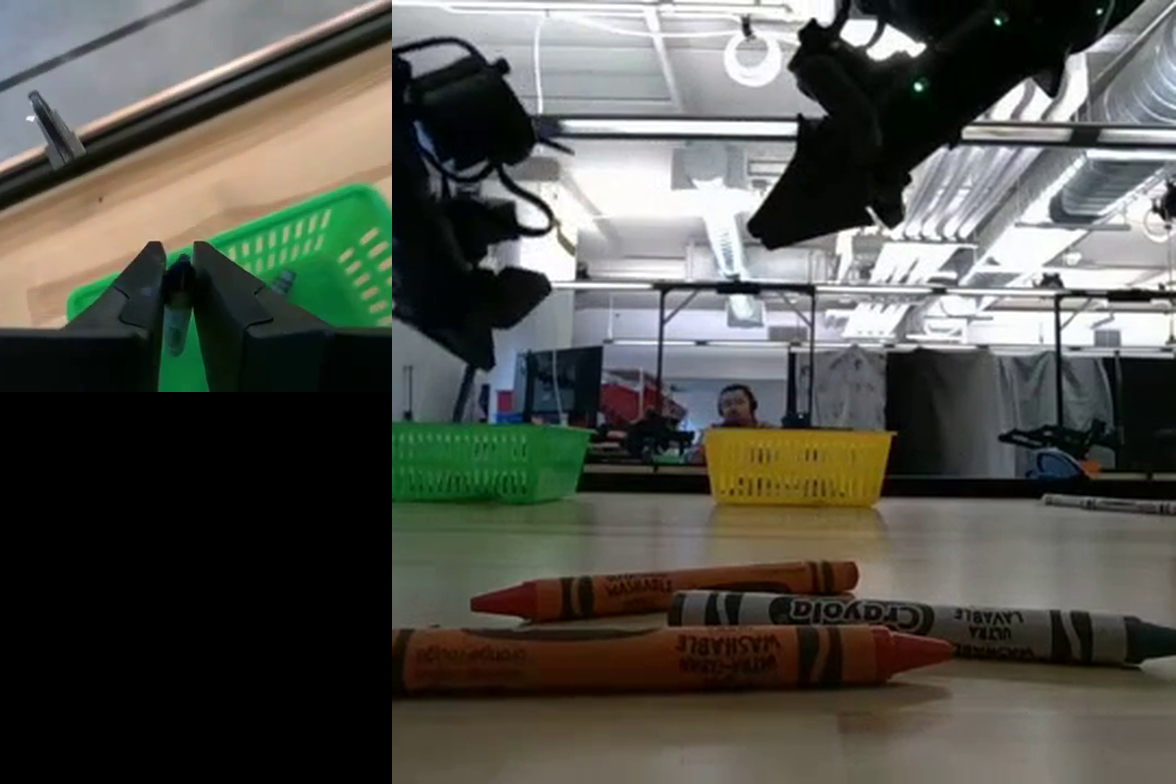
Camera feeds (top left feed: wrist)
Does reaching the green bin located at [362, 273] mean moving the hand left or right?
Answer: Right!
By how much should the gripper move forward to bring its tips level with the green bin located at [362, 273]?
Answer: Looks like 5.9 centimeters.
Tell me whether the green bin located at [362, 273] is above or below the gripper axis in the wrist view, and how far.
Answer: The green bin located at [362, 273] is 4.2 centimeters down.
